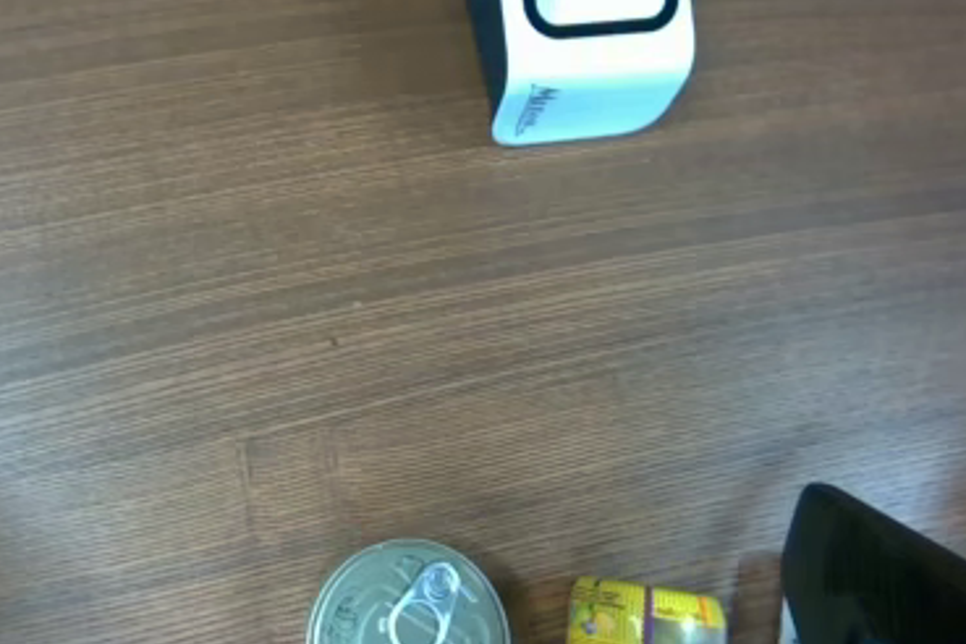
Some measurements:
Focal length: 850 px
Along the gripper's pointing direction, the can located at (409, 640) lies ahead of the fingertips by 14.3 cm.
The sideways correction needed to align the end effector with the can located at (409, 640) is 1.8 cm right.
